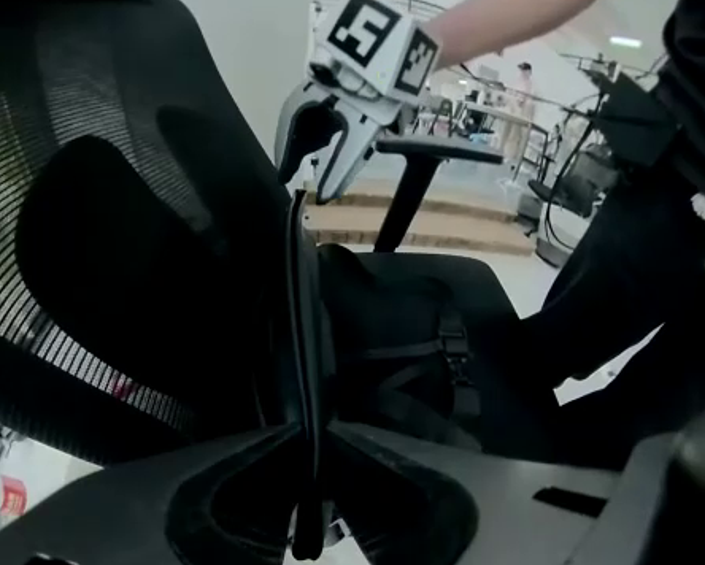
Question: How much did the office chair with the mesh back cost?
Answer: The photo can't tell me what the chair cost.

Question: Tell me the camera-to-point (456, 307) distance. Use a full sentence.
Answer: Point (456, 307) is at a depth of 42.6 centimeters.

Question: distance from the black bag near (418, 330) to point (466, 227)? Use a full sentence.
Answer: The segment joining the black bag near (418, 330) and point (466, 227) has a length of 156.0 centimeters.

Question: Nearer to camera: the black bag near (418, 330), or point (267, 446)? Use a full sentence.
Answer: From the camera's viewpoint, the closer of the black bag near (418, 330) and point (267, 446) is point (267, 446).

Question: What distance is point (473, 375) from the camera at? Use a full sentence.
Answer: From the viewpoint of this photo, point (473, 375) is 34.0 centimeters away.

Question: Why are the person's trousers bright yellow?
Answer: They aren't yellow; the trousers look black.

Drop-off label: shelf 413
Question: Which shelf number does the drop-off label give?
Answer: Shelf 413

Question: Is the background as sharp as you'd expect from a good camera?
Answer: No, the background looks soft and lacks fine detail.

